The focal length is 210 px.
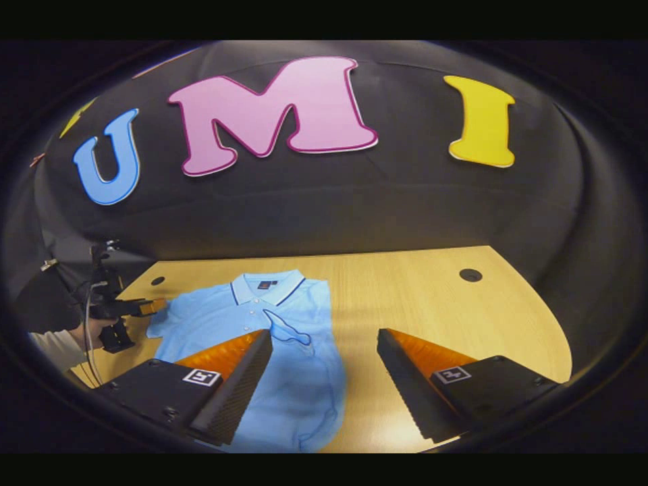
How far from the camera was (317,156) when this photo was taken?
1.125 feet

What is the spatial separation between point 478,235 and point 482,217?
0.07 metres

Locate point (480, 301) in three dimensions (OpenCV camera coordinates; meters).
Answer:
(0.341, 0.132, 0.319)

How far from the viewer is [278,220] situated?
468 millimetres

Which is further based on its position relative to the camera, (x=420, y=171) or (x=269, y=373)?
(x=420, y=171)

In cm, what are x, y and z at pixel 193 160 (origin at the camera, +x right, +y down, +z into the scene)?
(-27.2, -20.7, 32.2)

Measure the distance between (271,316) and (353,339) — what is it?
16.8 centimetres

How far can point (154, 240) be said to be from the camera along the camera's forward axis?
0.52 m

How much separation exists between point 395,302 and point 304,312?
7.30 inches

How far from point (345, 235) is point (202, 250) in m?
0.44

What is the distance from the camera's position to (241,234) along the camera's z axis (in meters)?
0.51

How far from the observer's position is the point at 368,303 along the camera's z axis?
1.273ft

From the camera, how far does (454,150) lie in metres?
0.29

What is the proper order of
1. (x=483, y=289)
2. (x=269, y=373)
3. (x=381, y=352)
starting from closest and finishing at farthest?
(x=381, y=352), (x=269, y=373), (x=483, y=289)

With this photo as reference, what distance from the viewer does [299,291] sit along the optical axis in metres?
0.44

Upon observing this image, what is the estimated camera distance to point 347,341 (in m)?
0.31

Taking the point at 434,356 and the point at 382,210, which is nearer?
the point at 434,356
